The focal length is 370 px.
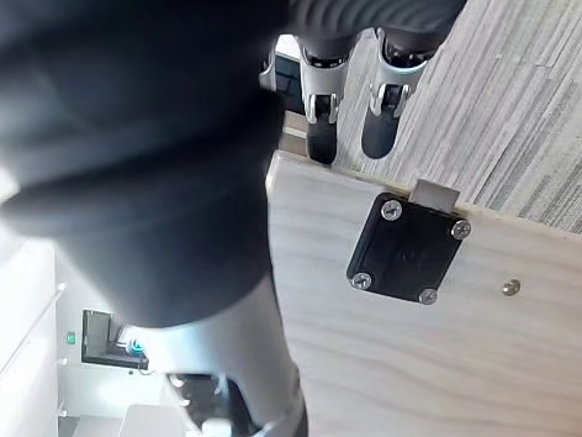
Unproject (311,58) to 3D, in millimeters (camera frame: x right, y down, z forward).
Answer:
(8, -61, 151)

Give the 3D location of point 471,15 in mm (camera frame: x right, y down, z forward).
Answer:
(706, -788, 1556)

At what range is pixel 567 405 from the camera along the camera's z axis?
0.19 meters

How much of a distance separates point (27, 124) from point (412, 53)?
0.428 ft

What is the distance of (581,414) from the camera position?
194 millimetres

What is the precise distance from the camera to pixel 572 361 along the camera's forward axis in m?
0.18

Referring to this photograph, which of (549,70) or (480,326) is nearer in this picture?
(480,326)

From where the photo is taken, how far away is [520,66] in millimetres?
1218

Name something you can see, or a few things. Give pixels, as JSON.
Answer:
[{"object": "black latch plate", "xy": [407, 246]}]

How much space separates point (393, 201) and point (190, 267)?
11.2 centimetres

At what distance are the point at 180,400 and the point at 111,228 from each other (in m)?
0.04

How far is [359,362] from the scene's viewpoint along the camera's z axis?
0.576 ft

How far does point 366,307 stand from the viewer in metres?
0.17

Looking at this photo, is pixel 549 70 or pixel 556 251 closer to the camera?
pixel 556 251

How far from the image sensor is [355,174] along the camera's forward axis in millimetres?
156

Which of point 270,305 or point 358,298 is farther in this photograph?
point 358,298

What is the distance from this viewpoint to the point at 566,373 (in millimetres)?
185

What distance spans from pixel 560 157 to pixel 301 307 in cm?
109.3
